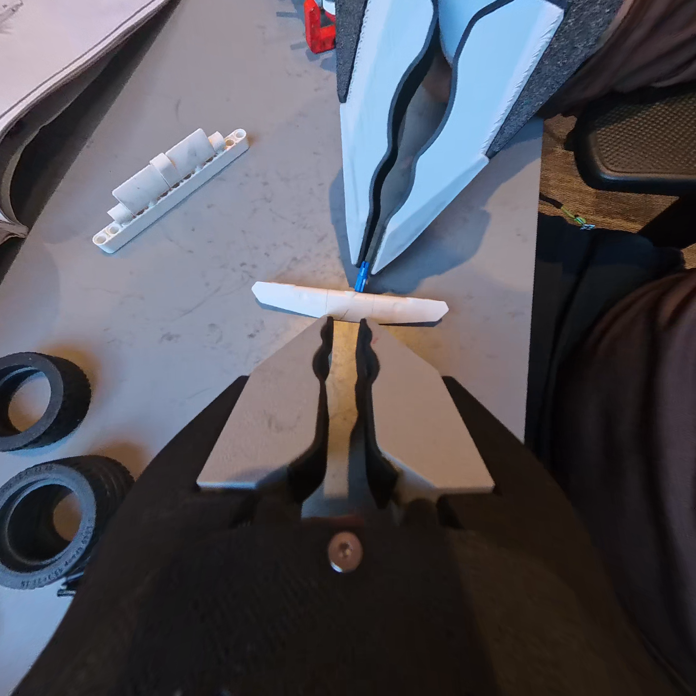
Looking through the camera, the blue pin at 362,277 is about 14.6 cm away.
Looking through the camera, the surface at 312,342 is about 11.1 cm away.
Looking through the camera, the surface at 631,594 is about 18.7 cm away.
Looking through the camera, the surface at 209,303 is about 15.4 cm away.
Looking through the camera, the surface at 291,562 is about 4.9 cm away.
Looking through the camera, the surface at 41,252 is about 15.6 cm away.
